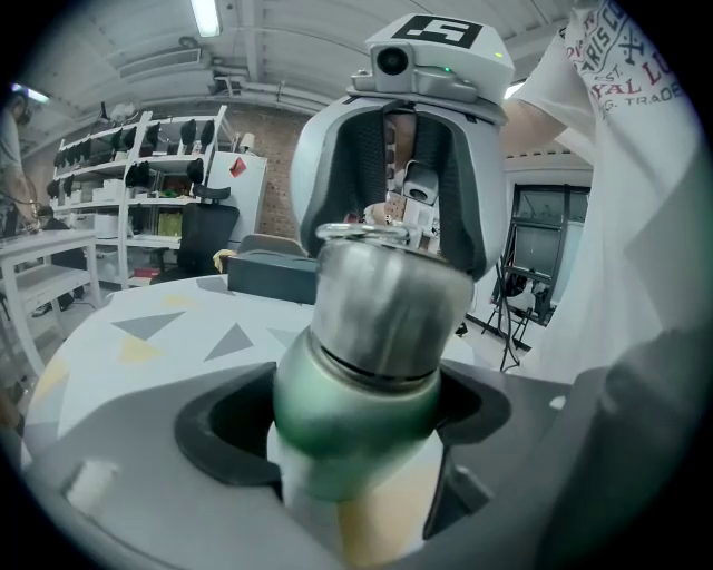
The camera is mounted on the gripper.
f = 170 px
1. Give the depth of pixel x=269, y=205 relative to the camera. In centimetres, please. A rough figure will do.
~195 centimetres
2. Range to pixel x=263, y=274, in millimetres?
~296 millimetres
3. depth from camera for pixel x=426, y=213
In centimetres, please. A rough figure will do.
~234 centimetres
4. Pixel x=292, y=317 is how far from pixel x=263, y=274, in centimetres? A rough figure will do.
~11 centimetres
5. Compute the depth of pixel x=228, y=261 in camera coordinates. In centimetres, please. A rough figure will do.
~28 centimetres
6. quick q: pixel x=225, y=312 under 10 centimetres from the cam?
no
